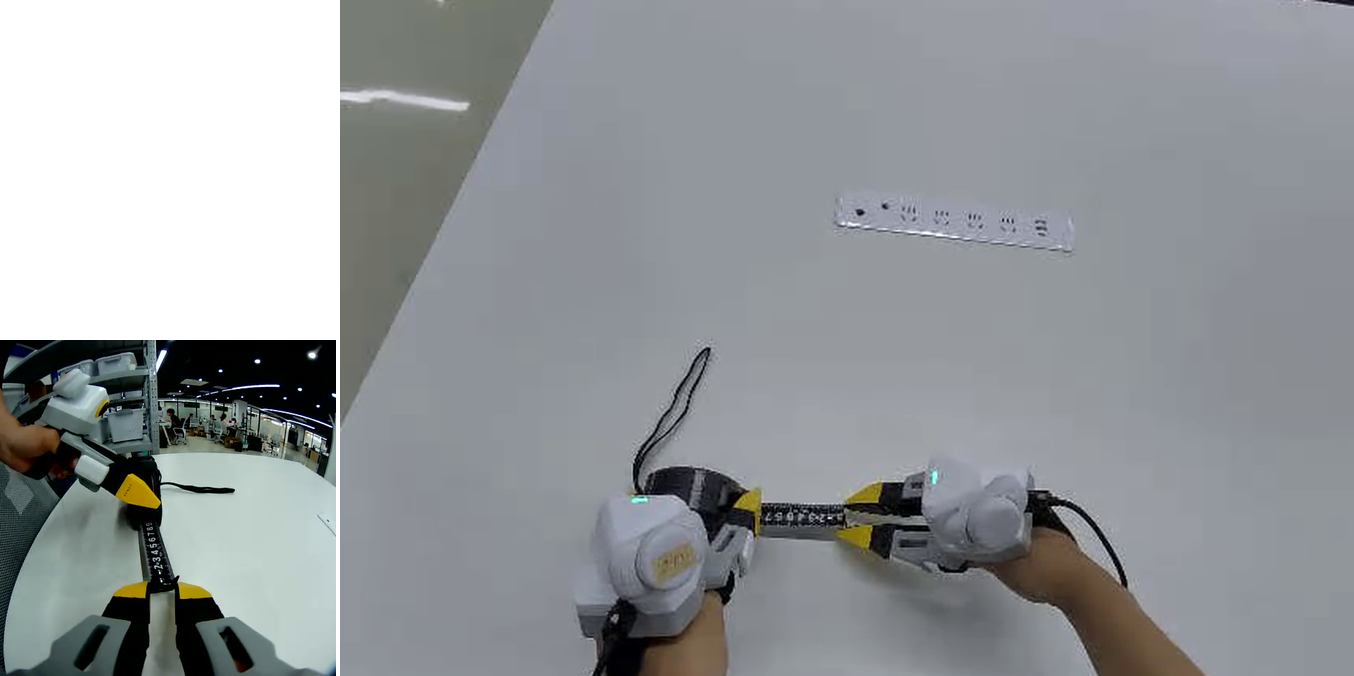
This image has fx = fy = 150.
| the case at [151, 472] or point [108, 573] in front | Point [108, 573]. |
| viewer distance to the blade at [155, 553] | 142 mm. |
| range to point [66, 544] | 172 mm. |
